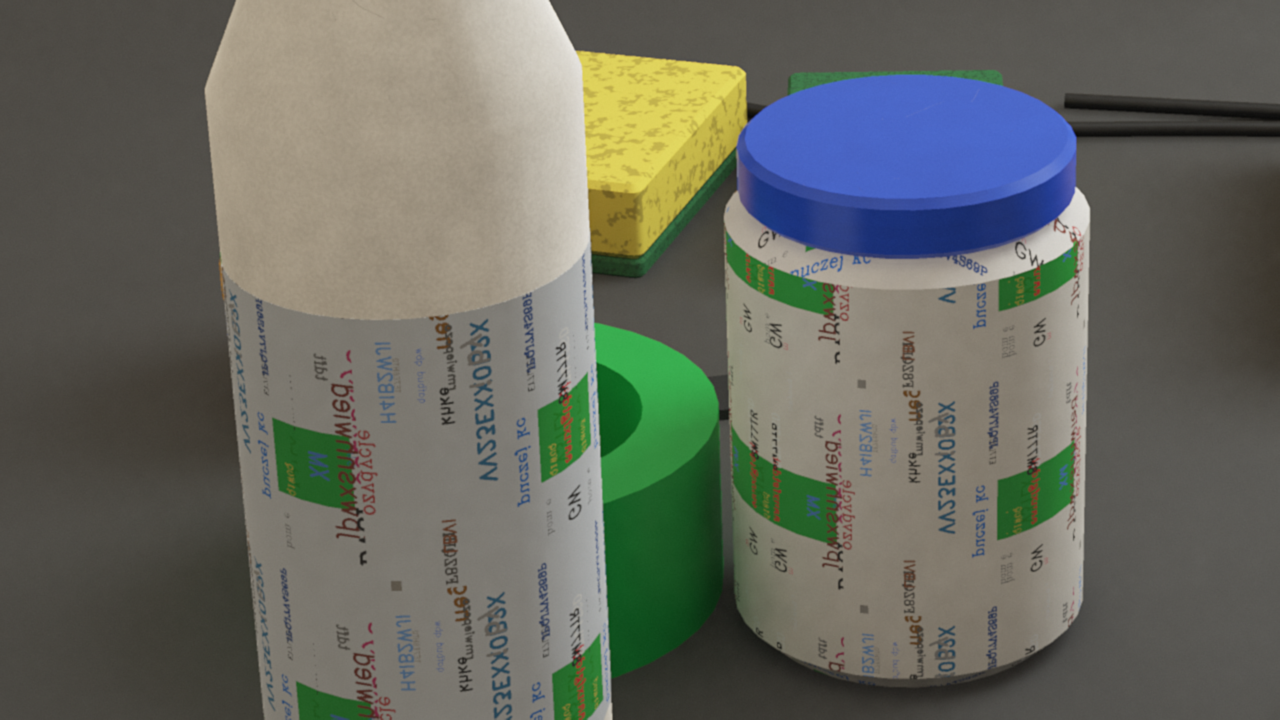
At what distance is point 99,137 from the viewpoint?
1.21 meters

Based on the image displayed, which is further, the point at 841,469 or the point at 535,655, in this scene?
the point at 841,469

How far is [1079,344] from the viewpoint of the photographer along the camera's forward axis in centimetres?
85.8

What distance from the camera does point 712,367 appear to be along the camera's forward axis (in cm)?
103.6

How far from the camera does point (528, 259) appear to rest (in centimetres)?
72.5

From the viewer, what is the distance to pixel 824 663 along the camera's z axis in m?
0.87

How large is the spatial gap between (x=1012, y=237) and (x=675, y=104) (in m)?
0.32

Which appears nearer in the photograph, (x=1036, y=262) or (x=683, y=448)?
(x=1036, y=262)

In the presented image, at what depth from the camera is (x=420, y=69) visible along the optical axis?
70.4 centimetres

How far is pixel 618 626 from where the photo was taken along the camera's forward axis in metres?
0.88

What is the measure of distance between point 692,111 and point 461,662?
403mm

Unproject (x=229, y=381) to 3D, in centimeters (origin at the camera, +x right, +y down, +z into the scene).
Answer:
(-11.7, 0.6, 103.9)

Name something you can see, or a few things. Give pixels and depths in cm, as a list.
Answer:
- jar (907, 378): 83.3 cm

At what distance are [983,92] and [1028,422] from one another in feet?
0.27

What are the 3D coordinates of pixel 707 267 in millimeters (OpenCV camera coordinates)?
(20, -28, 1097)

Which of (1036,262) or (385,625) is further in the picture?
(1036,262)

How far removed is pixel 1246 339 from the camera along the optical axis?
1.04 metres

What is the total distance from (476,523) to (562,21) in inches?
22.38
